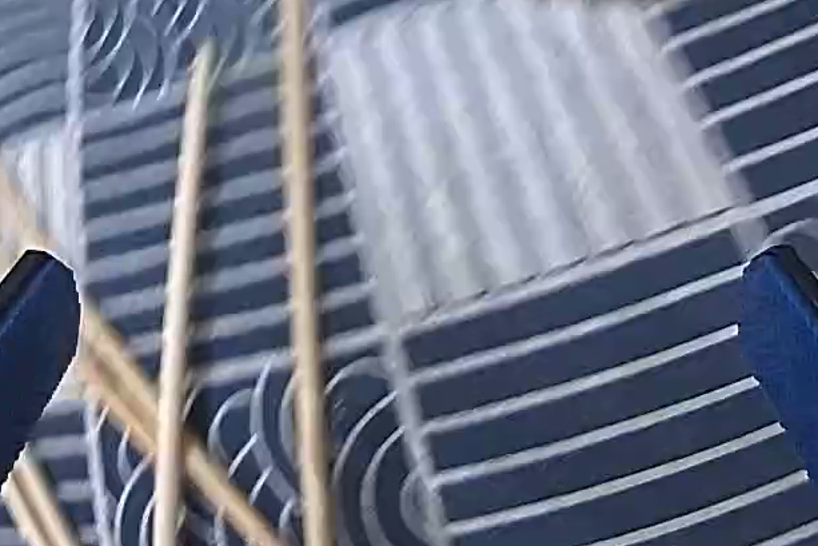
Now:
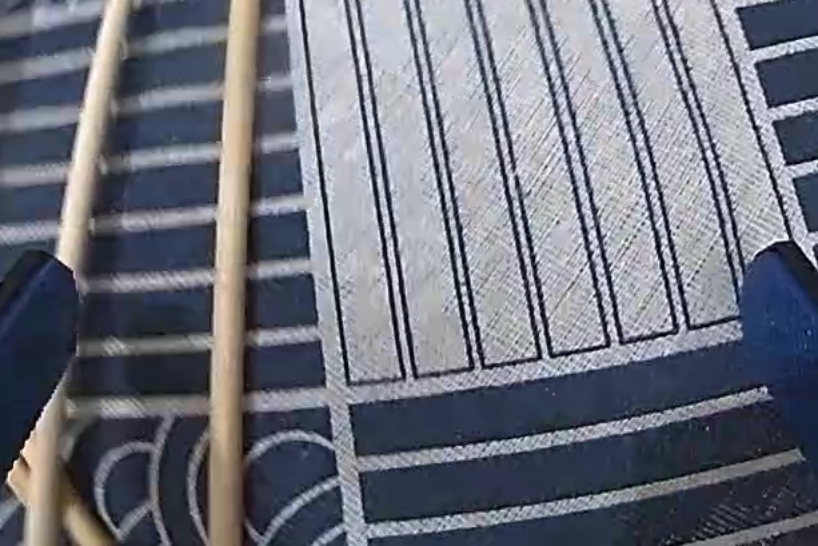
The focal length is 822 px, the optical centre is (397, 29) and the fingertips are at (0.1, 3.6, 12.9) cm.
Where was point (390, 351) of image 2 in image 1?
[425, 291]
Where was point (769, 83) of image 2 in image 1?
[691, 57]
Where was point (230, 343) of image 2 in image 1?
[306, 308]
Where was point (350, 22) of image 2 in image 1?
[373, 70]
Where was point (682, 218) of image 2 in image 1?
[635, 161]
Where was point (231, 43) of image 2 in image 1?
[287, 101]
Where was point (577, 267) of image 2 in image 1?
[559, 208]
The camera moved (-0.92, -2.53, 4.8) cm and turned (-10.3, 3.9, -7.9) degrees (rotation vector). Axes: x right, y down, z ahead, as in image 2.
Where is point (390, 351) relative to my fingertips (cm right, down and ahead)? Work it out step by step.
Same point in image 1: (425, 291)
Lens distortion: large, but it mostly cancels out here
Corrected for the turn = (425, 291) rotated by (10.3, -3.9, 7.9) degrees = (344, 134)
Shift in y = 134 − 351 = -217 px
Pixels from centre = 134 − 29 = 105 px
Depth = (focal length × move down − pixels from centre × move ahead) / shift = (822 × (-2.53) − 105 × 4.8) / (-217) = (-2079.66 − 504) / (-217) = -2583.66 / (-217) = 11.9 cm
Right of the camera ≈ -0.1 cm
Down from the camera ≈ 4.9 cm
From the fingertips = (right, down, depth) − fingertips = (-0.1, 4.9, 11.9) − (0.1, 3.6, 12.9) = (-0.2, 1.3, -1.0) cm
Would the fingertips close on that exact spot? yes
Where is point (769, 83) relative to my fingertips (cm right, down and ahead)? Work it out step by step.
Same point in image 1: (691, 57)
Lens distortion: too large to triangulate
Depth ≈ 12.3 cm
Right of the camera ≈ 6.0 cm
Down from the camera ≈ 0.9 cm
From the fingertips = (right, down, depth) − fingertips = (6.0, 0.9, 12.3) − (0.1, 3.6, 12.9) = (5.9, -2.7, -0.6) cm
Would the fingertips close on that exact spot? no
